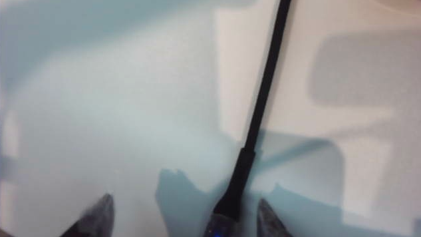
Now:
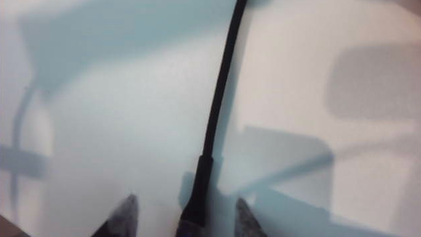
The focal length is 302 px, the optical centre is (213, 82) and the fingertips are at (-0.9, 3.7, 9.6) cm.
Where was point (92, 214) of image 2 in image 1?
[63, 212]
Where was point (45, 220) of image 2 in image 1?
[15, 220]
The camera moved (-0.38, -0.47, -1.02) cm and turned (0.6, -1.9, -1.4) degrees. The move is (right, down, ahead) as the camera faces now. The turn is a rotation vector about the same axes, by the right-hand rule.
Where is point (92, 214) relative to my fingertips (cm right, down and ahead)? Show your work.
In image 1: (63, 212)
Lens distortion: small
Corrected for the turn = (63, 212) rotated by (-0.6, 1.9, 1.4) degrees = (72, 210)
Shift in x = 72 - 92 = -20 px
Pixels from centre = 72 - 213 = -141 px
Depth = (focal length × move right - pixels from centre × move ahead) / shift = (302 × (-0.38) - (-141) × (-1.02)) / (-20) = (-114.76 - 143.82) / (-20) = -258.58 / (-20) = 12.9 cm
Right of the camera = (x - centre x) × depth / focal length = (92 - 213) × 12.9 / 302 = -5.2 cm
Down from the camera = (y - centre y) × depth / focal length = (214 - 82) × 12.9 / 302 = 5.6 cm
From the fingertips = (right, down, depth) - fingertips = (-5.2, 5.6, 12.9) - (-0.9, 3.7, 9.6) = (-4.3, 1.9, 3.3) cm
Is that point where the fingertips would close? no
